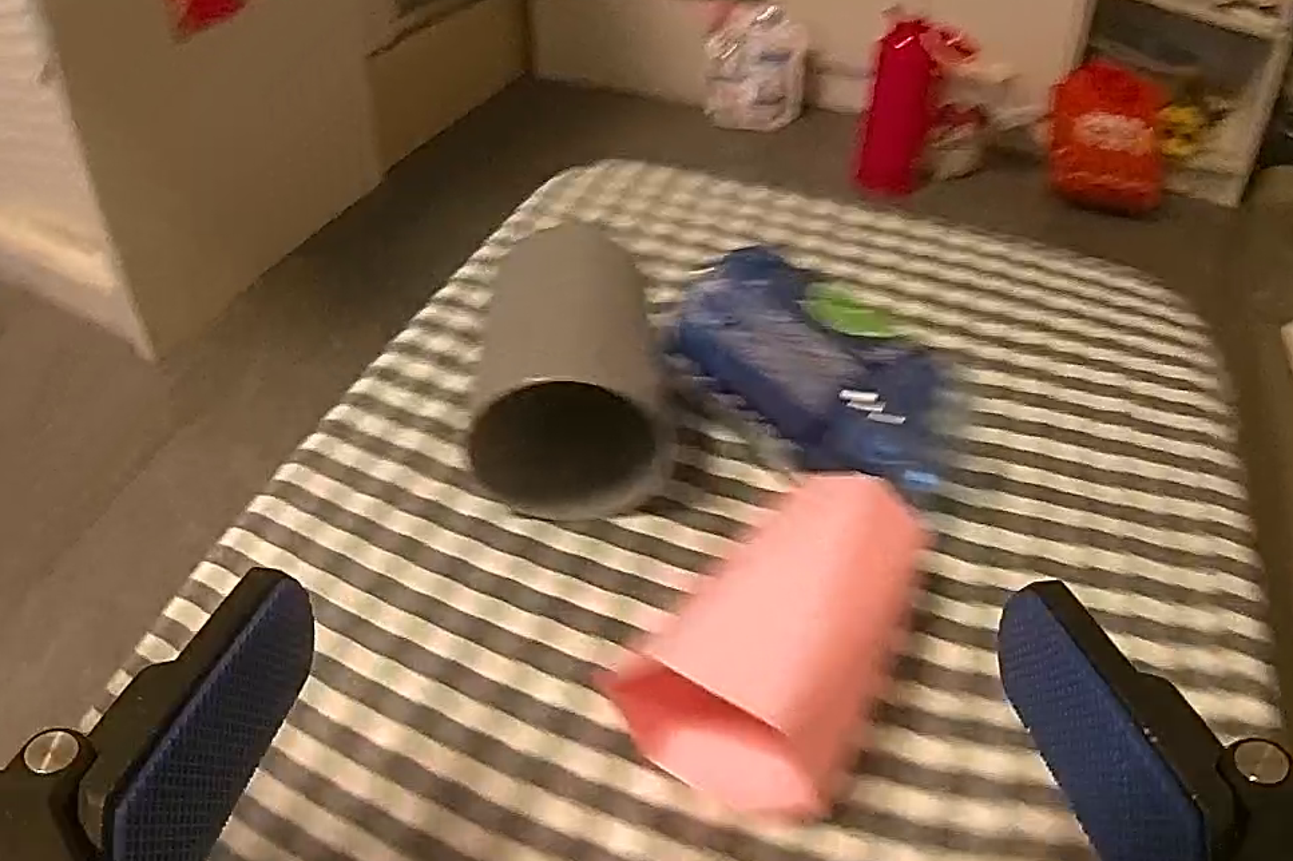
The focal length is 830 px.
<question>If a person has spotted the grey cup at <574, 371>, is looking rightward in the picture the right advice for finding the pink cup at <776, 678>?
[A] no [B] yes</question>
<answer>[B]</answer>
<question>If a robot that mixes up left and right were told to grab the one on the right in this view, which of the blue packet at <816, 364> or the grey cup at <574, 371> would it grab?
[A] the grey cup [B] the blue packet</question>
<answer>[A]</answer>
